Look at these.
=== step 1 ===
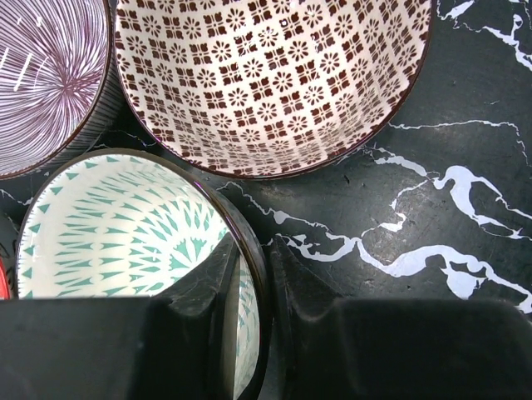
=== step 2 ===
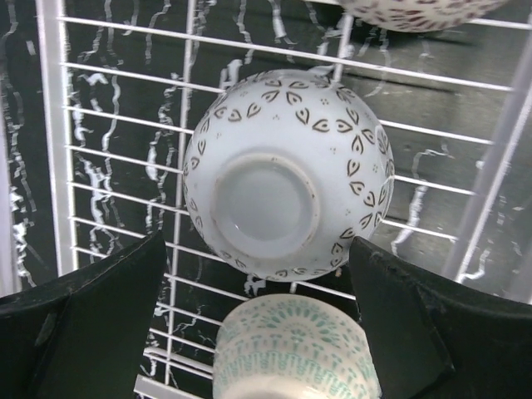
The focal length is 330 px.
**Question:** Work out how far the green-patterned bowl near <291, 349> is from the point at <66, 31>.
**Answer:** Roughly 10.8 inches.

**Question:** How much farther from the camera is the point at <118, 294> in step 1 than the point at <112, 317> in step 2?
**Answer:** 2.4 inches.

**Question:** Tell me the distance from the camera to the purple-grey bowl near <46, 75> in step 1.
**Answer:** Roughly 7.0 inches.

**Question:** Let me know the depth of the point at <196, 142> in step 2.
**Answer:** Roughly 6.0 inches.

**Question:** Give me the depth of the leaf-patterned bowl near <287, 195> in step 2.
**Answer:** Roughly 5.2 inches.

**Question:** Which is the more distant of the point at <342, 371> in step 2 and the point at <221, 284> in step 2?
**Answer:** The point at <221, 284> in step 2.

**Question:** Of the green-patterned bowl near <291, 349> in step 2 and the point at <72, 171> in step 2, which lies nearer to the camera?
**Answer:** The green-patterned bowl near <291, 349> in step 2.

